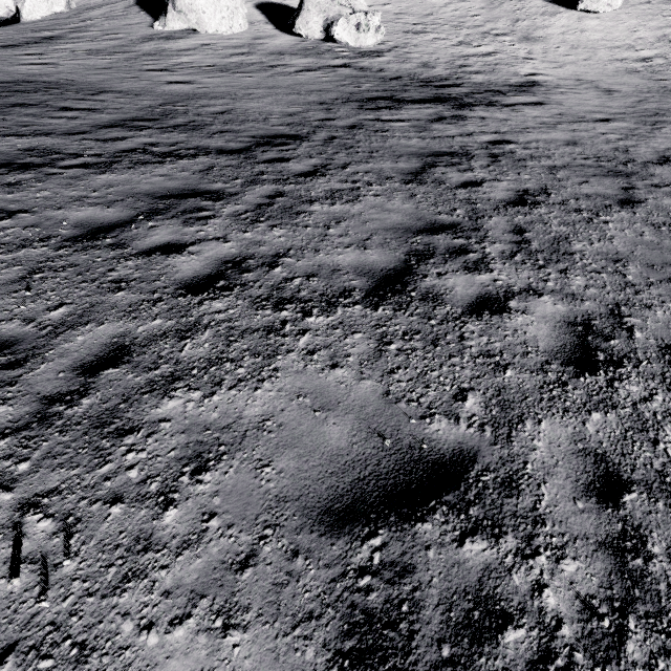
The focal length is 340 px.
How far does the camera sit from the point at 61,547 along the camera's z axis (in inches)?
77.4

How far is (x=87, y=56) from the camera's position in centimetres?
1673

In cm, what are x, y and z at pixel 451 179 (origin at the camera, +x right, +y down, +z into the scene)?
(241, -324, 698)

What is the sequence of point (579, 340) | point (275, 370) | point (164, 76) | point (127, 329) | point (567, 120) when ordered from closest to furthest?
point (275, 370), point (127, 329), point (579, 340), point (567, 120), point (164, 76)

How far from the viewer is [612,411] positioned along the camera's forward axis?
287 cm

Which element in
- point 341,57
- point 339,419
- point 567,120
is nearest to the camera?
point 339,419

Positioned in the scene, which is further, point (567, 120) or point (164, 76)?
point (164, 76)

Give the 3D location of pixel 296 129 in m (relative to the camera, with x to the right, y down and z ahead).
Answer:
(-1.10, -5.76, 9.38)

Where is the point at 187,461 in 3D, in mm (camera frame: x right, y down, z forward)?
(-1046, 891, 2365)

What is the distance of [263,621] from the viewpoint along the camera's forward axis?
5.82 ft

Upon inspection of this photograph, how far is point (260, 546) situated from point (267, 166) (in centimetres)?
710

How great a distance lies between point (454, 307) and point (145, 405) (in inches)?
126

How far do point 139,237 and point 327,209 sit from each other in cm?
286

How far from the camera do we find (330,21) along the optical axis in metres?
19.5

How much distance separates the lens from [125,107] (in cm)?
1040

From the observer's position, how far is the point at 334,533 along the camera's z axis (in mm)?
2088

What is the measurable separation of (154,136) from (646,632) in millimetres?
11026

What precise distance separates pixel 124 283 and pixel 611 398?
5078mm

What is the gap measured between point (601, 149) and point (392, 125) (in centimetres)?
572

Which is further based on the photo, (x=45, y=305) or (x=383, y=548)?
(x=45, y=305)

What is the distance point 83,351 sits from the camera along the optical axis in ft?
10.0

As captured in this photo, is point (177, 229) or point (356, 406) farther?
point (177, 229)

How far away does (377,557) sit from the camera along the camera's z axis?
79.0 inches
